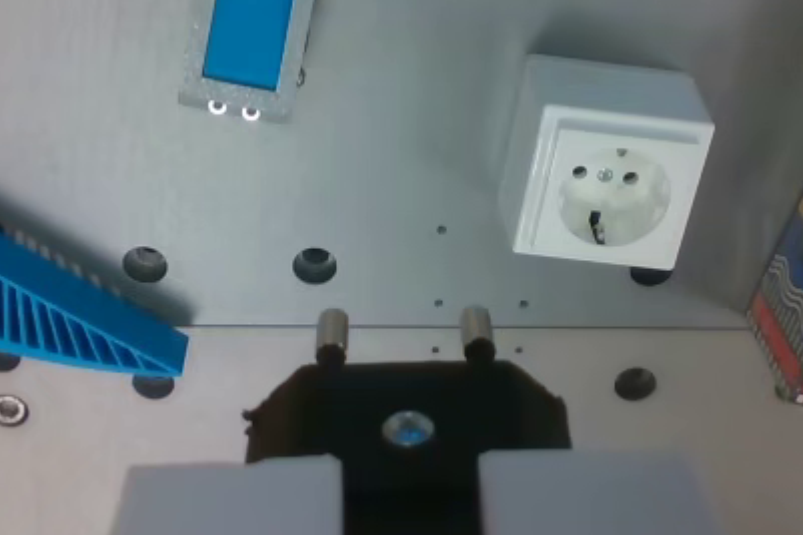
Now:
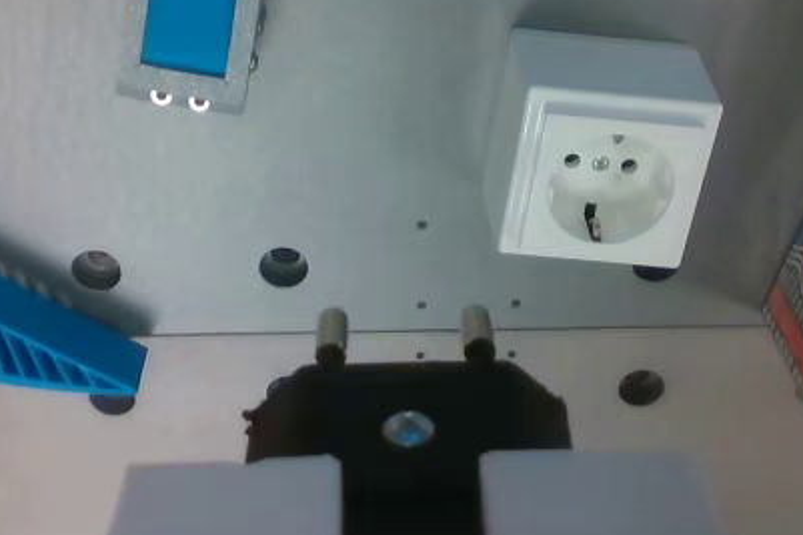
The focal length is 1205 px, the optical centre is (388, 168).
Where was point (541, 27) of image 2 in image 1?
[554, 53]
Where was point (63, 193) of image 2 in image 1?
[119, 193]
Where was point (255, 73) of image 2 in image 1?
[302, 87]
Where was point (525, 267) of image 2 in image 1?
[535, 267]
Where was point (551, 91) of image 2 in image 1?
[563, 109]
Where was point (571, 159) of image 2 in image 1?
[579, 170]
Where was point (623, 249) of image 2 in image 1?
[624, 252]
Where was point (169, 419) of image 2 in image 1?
[203, 404]
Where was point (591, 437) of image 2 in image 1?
[589, 436]
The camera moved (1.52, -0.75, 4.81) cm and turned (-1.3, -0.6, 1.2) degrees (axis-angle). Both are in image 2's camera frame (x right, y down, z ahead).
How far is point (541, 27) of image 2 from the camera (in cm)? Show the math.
Same point in image 1: (554, 53)
Lens distortion: small
Without the rotation = (554, 53) rotated by (1.3, 0.6, -1.2) degrees = (565, 22)
Disparity in x = 565 − 541 = 24 px
Pixels from centre = 565 − 388 = 177 px
Depth = (focal length × move right − pixels from centre × move ahead) ÷ disparity = (1205 × 1.52 − 177 × 4.81) ÷ 24 = (1831.6 − 851.37) ÷ 24 = 980.23 ÷ 24 = 40.8 cm
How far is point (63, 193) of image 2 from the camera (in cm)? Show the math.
Same point in image 1: (119, 193)
Lens distortion: small
Without the rotation = (119, 193) rotated by (1.3, 0.6, -1.2) degrees = (133, 171)
Disparity in x = 133 − 63 = 70 px
Pixels from centre = 133 − 388 = -255 px
Depth = (focal length × move right − pixels from centre × move ahead) ÷ disparity = (1205 × 1.52 − (-255) × 4.81) ÷ 70 = (1831.6 − (-1226.55)) ÷ 70 = 3058.15 ÷ 70 = 43.7 cm
